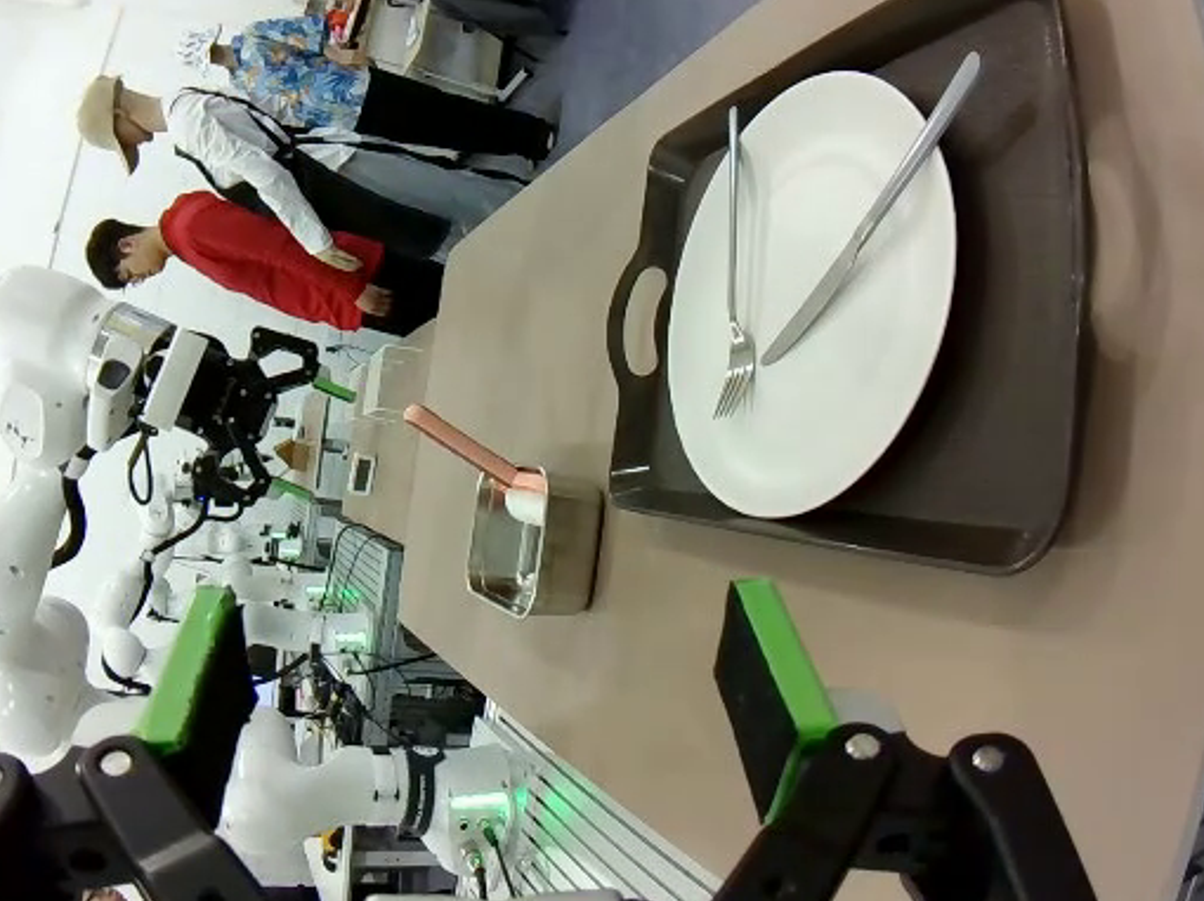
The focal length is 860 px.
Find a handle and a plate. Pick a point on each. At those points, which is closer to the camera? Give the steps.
Handle: pixel (416, 416), depth ≈ 70.6 cm
Plate: pixel (825, 145), depth ≈ 46.3 cm
Depths: 46.3 < 70.6
Closer: plate
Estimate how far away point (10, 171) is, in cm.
374.8
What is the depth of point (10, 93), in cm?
372.3
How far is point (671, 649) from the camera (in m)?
0.56
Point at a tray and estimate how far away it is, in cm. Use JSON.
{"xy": [966, 491], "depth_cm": 34.9}
